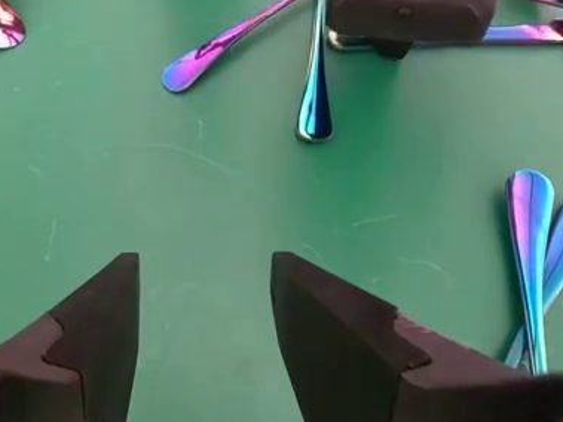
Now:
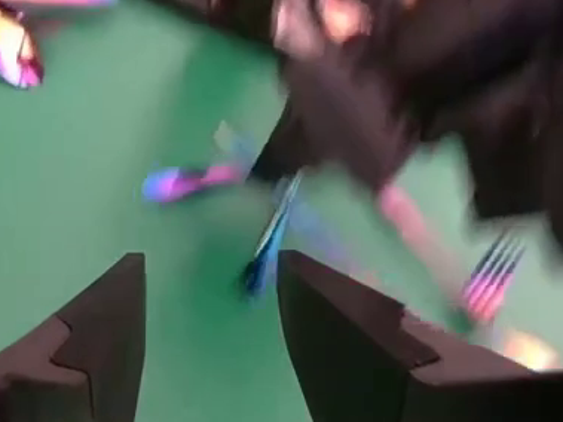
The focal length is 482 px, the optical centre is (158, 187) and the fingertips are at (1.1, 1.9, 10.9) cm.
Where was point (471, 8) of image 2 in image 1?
out of view
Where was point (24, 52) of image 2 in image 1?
[1, 16]
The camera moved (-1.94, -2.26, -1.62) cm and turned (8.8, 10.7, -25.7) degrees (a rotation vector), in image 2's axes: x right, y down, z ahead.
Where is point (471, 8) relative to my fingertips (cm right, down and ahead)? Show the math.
In image 1: out of view, so can't triangulate
Depth ≈ 18.3 cm
Right of the camera ≈ 12.0 cm
Down from the camera ≈ -6.9 cm
Offset = (right, down, depth) - fingertips = (12.0, -6.9, 18.3) - (1.1, 1.9, 10.9) = (10.9, -8.8, 7.4) cm
Between the fingers? no
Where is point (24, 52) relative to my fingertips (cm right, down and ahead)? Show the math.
In image 1: (1, 16)
Lens distortion: small
Without the rotation = (1, 16) rotated by (-8.8, -10.7, 25.7) degrees = (-14, 15)
Shift in x = -14 - 24 = -38 px
Pixels from centre = -14 - 158 = -172 px
Depth = (focal length * move right - pixels from centre * move ahead) / shift = (482 * (-1.94) - (-172) * (-1.62)) / (-38) = (-935.08 - 278.64) / (-38) = -1213.72 / (-38) = 31.9 cm
Right of the camera = (x - centre x) * depth / focal length = (24 - 158) * 31.9 / 482 = -8.9 cm
Down from the camera = (y - centre y) * depth / focal length = (52 - 187) * 31.9 / 482 = -8.9 cm
Offset = (right, down, depth) - fingertips = (-8.9, -8.9, 31.9) - (1.1, 1.9, 10.9) = (-10.0, -10.8, 21.0) cm
Between the fingers? no
